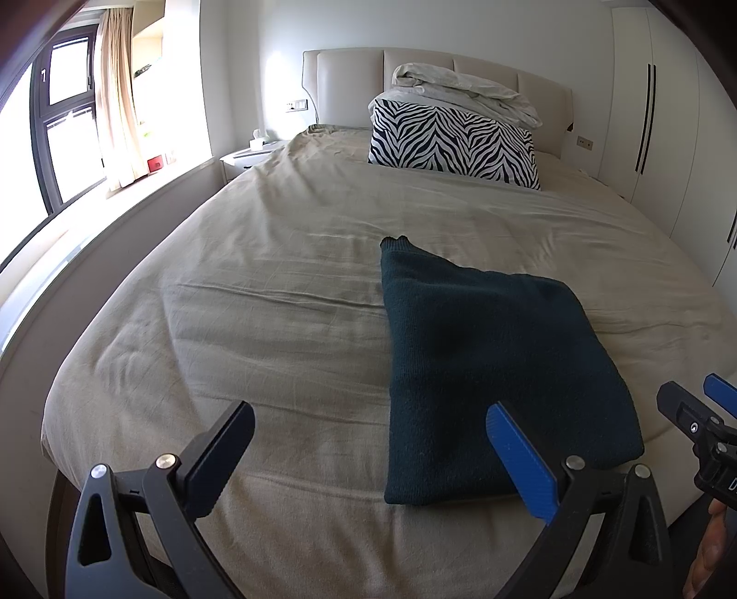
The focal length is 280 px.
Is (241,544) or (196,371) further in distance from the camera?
(196,371)

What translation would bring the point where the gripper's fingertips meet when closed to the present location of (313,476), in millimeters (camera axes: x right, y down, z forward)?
(-41, 83, 51)

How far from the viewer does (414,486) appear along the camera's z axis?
0.161 m

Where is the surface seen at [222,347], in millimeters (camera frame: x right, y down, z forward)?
(-152, 31, 263)

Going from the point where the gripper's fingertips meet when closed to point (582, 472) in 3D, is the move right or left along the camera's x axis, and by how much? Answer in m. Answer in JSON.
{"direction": "right", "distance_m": 0.065}

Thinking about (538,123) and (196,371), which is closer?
(196,371)

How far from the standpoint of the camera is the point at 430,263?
33.0cm

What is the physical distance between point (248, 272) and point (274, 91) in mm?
1992

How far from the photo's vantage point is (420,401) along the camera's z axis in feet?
0.659

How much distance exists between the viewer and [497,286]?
1.009 ft

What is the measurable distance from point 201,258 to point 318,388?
0.308 meters

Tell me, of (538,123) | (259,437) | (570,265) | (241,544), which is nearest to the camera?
(241,544)

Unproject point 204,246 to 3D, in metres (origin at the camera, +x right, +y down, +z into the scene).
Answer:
(-0.282, -0.122, 0.415)

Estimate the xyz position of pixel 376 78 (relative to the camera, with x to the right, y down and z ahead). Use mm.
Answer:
(42, -1445, 1253)

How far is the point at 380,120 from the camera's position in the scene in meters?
0.780

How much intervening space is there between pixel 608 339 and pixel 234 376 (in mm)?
440

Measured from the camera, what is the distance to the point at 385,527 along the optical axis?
0.507 feet

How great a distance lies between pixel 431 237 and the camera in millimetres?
436

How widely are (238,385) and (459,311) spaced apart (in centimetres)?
21.6

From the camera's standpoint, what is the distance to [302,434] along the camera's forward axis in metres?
0.207

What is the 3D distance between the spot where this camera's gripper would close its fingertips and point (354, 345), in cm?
14.4

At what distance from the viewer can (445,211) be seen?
1.700ft

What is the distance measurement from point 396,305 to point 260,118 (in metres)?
2.175

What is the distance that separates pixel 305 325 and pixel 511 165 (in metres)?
0.879

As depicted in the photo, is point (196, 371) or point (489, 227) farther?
point (489, 227)

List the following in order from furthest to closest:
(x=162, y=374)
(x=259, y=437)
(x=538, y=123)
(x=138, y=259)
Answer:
(x=138, y=259) → (x=538, y=123) → (x=162, y=374) → (x=259, y=437)

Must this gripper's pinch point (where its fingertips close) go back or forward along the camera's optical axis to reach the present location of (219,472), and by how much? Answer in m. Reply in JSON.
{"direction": "back", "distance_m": 0.057}
